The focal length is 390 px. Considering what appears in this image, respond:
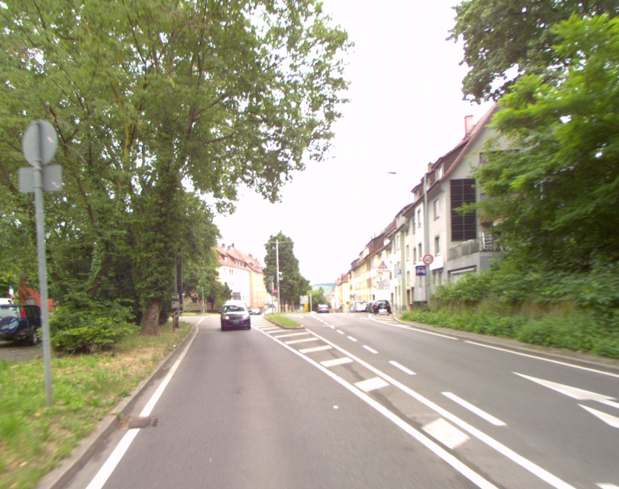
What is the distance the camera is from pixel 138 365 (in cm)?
859

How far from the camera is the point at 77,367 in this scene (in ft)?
26.6

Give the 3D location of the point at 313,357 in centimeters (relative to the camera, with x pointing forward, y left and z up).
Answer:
(1058, -4, -314)

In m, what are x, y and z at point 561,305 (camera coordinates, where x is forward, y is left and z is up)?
(12.18, -7.15, -1.85)

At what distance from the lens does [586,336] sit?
9986 millimetres

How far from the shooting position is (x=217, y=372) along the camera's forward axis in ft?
28.4

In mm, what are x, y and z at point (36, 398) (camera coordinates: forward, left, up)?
(5284, 4287, -2364)

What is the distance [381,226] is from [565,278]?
68357 millimetres

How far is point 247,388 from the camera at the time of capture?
273 inches

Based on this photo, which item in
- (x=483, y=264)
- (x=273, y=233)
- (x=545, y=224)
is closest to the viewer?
(x=545, y=224)

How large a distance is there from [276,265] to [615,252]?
146ft

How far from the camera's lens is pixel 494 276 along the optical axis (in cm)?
1925

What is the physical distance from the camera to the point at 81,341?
8.68 metres

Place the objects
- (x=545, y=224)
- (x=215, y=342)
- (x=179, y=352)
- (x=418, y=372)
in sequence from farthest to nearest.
1. (x=545, y=224)
2. (x=215, y=342)
3. (x=179, y=352)
4. (x=418, y=372)

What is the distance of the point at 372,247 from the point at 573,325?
6094cm

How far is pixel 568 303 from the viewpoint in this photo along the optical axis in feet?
39.2

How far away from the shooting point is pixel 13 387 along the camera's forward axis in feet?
19.5

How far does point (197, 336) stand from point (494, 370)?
13.5 metres

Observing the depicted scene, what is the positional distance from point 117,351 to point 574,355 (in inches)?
469

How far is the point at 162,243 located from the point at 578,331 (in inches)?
512

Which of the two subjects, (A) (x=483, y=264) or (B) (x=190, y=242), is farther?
(A) (x=483, y=264)

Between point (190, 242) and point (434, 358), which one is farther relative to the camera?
point (190, 242)
